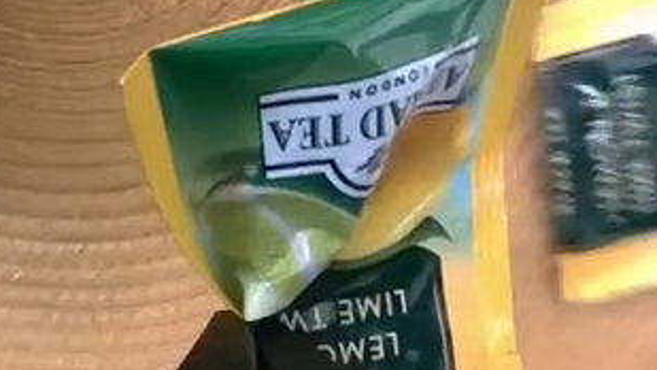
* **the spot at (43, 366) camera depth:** 14.4 cm
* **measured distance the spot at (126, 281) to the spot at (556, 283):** 9.8 cm
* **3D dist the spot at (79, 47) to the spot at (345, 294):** 7.4 cm
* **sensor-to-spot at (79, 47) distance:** 13.4 cm
